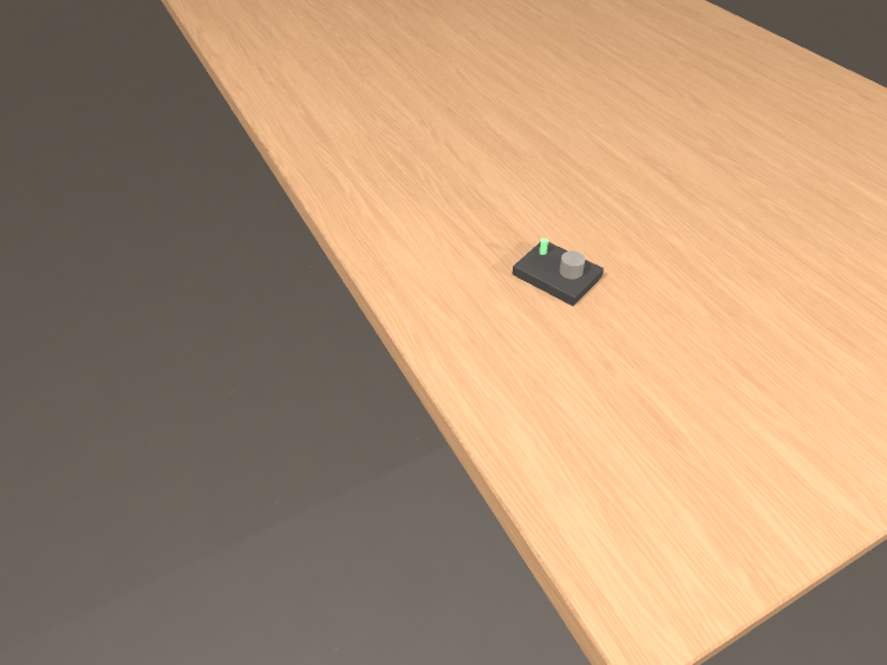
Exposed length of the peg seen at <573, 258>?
1.6 cm

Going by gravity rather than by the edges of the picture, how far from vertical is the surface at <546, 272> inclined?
89°

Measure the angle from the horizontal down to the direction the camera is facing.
47°

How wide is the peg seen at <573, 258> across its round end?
2.1 cm

